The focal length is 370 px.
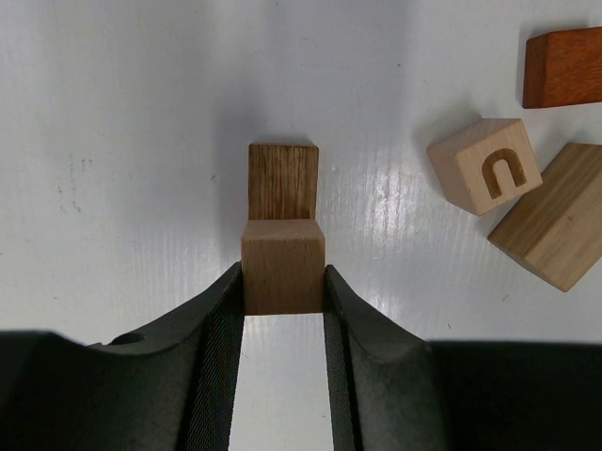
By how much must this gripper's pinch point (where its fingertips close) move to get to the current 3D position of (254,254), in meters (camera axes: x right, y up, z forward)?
(-0.010, 0.008, -0.016)

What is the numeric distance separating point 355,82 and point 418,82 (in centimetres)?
2.8

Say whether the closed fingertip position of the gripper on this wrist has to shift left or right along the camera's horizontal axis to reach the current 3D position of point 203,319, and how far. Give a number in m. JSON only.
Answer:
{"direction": "left", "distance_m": 0.017}

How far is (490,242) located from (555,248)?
0.032 m

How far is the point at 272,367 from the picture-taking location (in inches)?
7.92

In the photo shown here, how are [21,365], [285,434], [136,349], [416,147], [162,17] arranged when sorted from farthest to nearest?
[285,434] > [416,147] > [162,17] > [136,349] > [21,365]

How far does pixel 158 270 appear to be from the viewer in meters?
0.182

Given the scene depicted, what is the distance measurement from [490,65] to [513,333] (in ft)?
0.463

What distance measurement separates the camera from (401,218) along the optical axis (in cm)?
18.0

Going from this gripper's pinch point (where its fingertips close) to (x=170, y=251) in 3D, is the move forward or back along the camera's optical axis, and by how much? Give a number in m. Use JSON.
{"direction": "forward", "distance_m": 0.030}

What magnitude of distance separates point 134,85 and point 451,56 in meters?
0.138

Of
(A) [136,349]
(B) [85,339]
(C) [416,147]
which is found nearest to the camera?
(A) [136,349]

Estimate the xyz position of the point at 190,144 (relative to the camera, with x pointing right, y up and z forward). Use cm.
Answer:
(-4.9, 3.8, 16.5)

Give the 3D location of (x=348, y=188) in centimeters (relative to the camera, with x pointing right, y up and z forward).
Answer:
(2.3, 1.9, 17.5)

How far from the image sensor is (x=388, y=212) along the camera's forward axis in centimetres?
17.9

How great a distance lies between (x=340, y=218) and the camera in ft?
0.586

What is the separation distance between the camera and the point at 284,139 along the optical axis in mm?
167

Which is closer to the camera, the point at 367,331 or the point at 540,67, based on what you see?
the point at 367,331

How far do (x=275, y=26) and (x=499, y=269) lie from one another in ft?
0.528

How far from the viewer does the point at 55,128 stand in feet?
0.527

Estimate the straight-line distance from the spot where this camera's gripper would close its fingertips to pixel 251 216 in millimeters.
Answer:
29

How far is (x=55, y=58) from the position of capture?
153mm

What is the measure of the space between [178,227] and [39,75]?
0.282 feet

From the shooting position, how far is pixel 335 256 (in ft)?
0.605

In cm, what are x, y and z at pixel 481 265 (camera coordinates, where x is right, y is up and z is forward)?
(9.4, -1.9, 19.0)

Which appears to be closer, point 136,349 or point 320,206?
point 136,349

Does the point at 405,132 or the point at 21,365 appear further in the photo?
the point at 405,132
